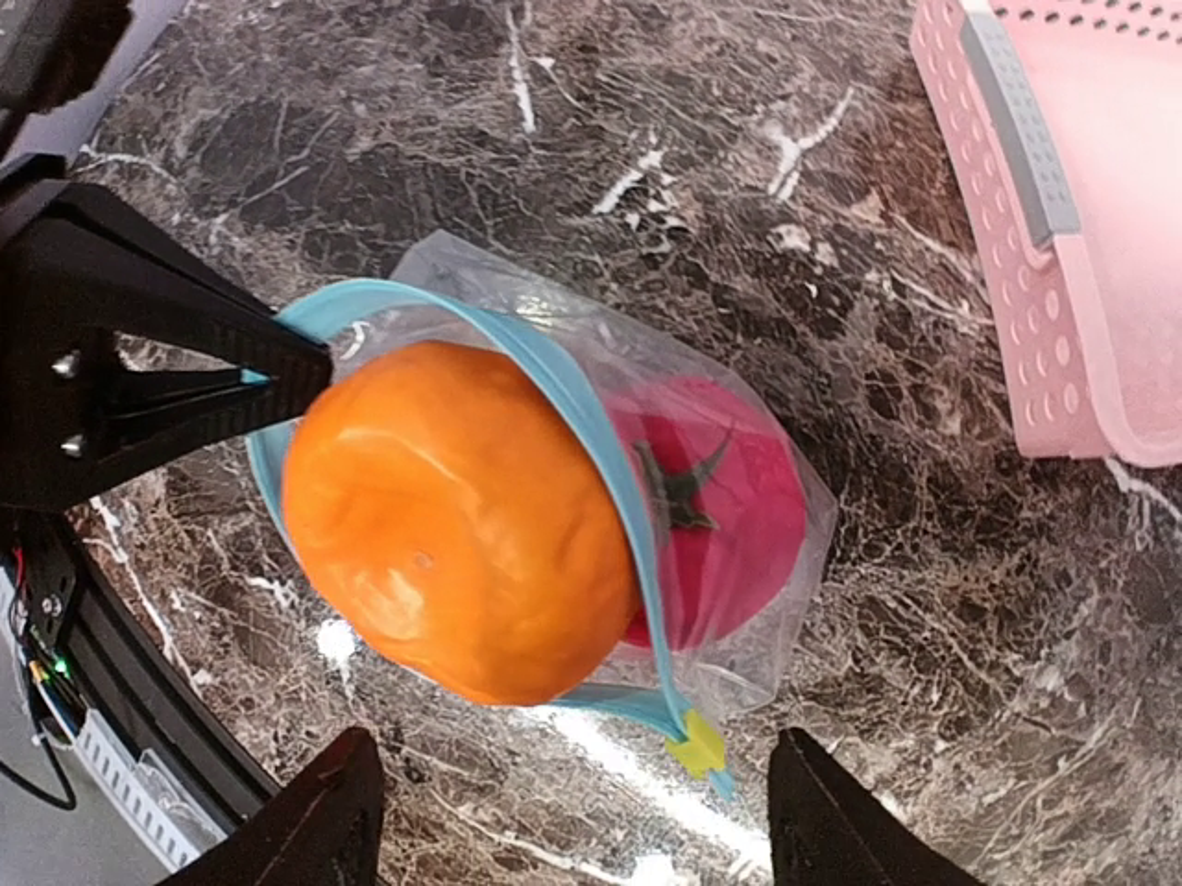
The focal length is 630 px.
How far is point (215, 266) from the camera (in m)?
0.292
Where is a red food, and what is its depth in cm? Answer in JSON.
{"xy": [732, 543], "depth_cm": 15.5}
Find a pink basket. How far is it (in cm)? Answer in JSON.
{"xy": [1057, 93], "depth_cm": 19.9}
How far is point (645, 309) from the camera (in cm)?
23.7
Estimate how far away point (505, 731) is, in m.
0.230
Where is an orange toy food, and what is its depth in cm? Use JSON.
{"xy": [449, 512], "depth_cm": 10.9}
